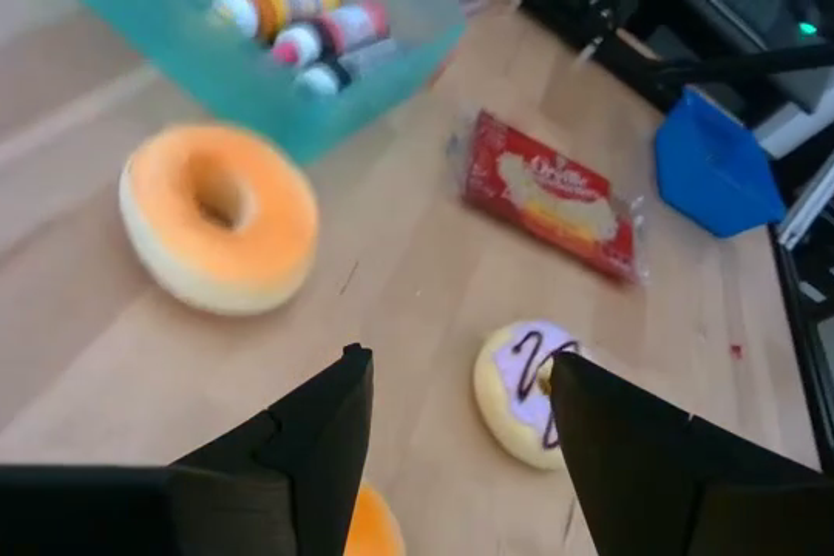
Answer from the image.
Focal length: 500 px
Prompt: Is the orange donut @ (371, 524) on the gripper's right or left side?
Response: left

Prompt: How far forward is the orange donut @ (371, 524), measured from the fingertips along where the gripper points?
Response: approx. 5.0 centimeters

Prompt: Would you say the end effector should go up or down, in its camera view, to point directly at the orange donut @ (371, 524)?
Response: down

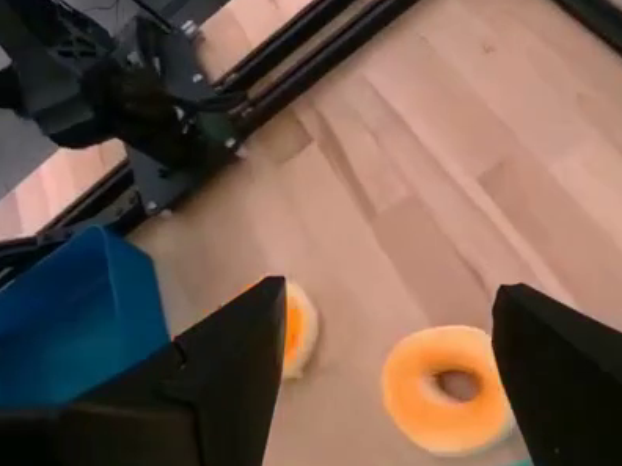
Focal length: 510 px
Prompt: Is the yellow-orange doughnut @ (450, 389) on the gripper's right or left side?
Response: right

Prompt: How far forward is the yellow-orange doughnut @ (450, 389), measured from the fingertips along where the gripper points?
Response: approx. 19.2 centimeters

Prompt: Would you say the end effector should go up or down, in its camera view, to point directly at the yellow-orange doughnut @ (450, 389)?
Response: down

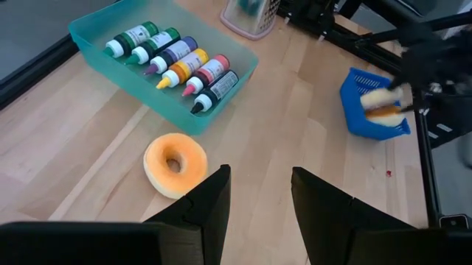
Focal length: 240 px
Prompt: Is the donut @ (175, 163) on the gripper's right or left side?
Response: left

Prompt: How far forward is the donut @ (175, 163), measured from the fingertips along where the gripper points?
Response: approx. 21.3 centimeters

